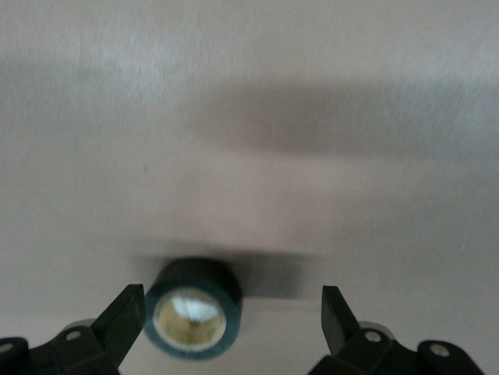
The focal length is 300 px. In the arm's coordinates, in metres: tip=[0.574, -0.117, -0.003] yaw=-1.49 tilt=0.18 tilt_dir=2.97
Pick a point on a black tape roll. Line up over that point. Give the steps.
Black tape roll: pixel (192, 308)
Going straight down, the gripper lands at: (232, 305)
Offset right in the image: about -0.020 m
Offset up in the image: about 0.007 m
Image right, in the arm's axes = (cos(yaw), sin(yaw)) = (cos(-1.49), sin(-1.49)) = (0.081, -0.997)
Image up, in the arm's axes = (-sin(yaw), cos(yaw)) = (0.997, 0.081)
Move = offset right * image right + offset up * image up = -0.020 * (0.081, -0.997) + 0.007 * (0.997, 0.081) = (0.005, 0.021) m
Goal = tip + move = (0.574, -0.117) + (0.005, 0.021) = (0.579, -0.096) m
Distance to move = sqrt(0.005^2 + 0.021^2) = 0.022 m
Lined up before the move (within 0.02 m)? 0.022 >= 0.02, so no
